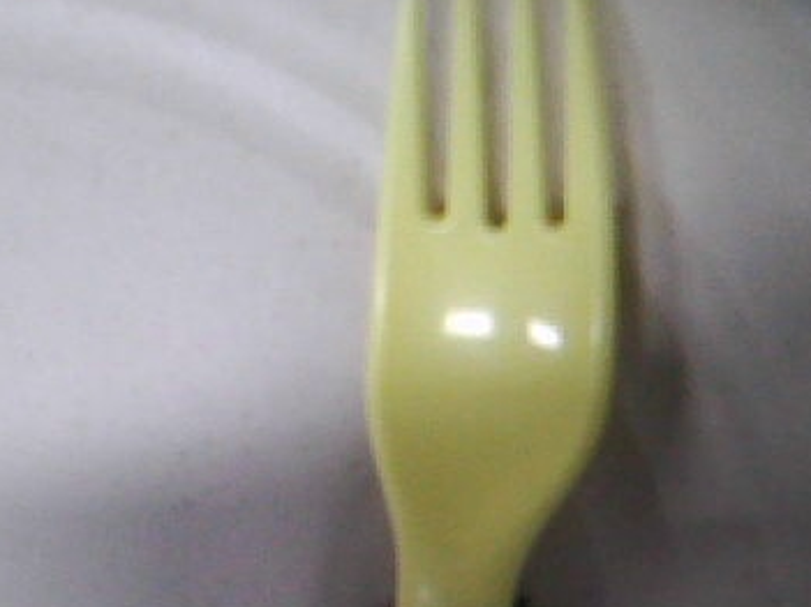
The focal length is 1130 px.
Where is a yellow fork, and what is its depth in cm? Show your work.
Pixel: (495, 291)
Opposite edges: (379, 470), (575, 478)
Span in the image = √((575 − 379)² + (478 − 470)²) = 196 px
Physical span ≈ 1.9 cm
Distance from the camera = focal length × physical span ÷ span in the image = 1130 × 1.9 ÷ 196 = 11.0 cm
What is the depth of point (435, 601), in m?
0.11
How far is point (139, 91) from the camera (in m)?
0.12
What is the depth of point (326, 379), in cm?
12.4
